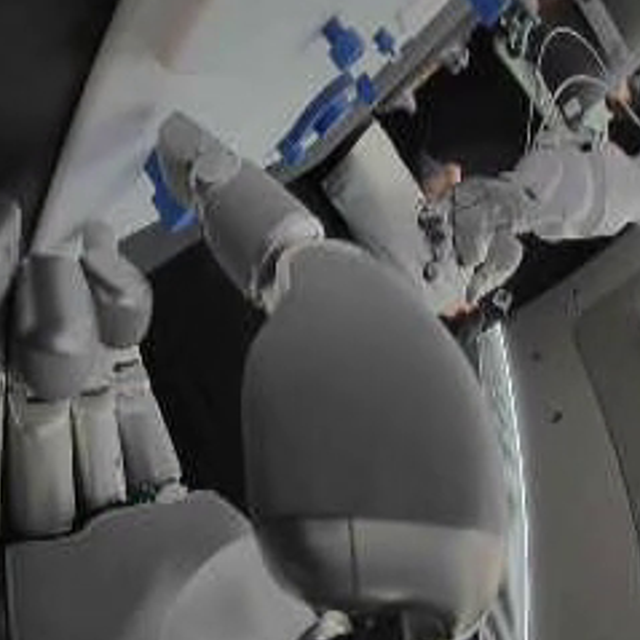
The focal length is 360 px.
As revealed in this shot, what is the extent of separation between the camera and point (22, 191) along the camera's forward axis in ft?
0.263

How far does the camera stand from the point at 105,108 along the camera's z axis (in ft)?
0.256

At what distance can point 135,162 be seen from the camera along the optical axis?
0.118 m

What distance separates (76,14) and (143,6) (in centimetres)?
1.5

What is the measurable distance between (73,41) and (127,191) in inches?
3.11

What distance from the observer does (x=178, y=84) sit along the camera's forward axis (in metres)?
0.099

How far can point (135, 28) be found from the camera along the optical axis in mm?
65

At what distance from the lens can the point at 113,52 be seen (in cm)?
6.6

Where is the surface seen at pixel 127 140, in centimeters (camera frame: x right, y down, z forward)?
(-6.1, -4.8, 10.0)

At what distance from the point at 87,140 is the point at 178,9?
0.143 ft

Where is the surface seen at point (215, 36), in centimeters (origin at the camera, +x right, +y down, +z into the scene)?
(-2.1, -5.3, 7.1)

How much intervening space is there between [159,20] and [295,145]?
237mm

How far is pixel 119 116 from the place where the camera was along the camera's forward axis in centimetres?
8.6

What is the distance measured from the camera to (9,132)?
0.199 feet

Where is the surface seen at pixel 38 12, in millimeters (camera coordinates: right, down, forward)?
(-52, -51, 46)

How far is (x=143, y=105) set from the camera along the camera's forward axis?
92 mm
